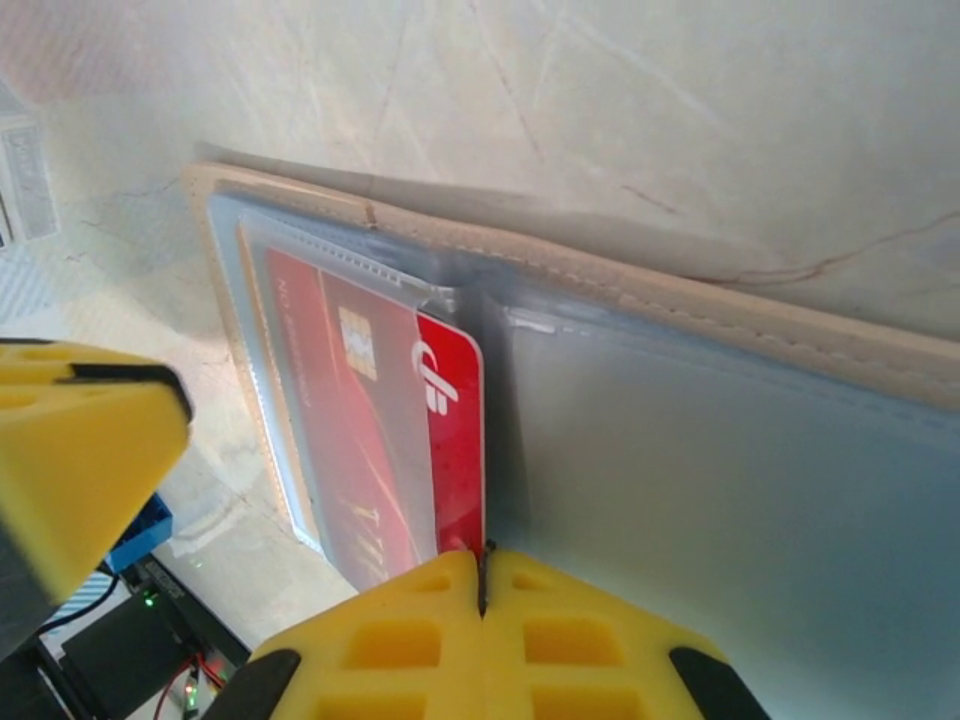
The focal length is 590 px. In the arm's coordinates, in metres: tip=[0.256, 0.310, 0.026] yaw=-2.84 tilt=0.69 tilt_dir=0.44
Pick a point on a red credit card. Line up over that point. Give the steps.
Red credit card: at (381, 383)
Going straight down, the gripper lands at: (535, 528)
Gap right in the image ≈ -0.027 m
Gap up in the image ≈ 0.023 m
Image right, in the arm's axes = (cos(yaw), sin(yaw)) = (cos(-2.84), sin(-2.84)) = (-0.955, -0.297)
Image up, in the arm's axes = (-sin(yaw), cos(yaw)) = (0.297, -0.955)
Move = gap right × image right + gap up × image up = -0.027 × (-0.955, -0.297) + 0.023 × (0.297, -0.955) = (0.033, -0.014) m
New position = tip + move = (0.256, 0.310) + (0.033, -0.014) = (0.289, 0.296) m
Distance to move = √(0.033² + (-0.014)²) = 0.036 m
Lined up before moving (within 0.02 m)? 0.036 ≥ 0.02, so no
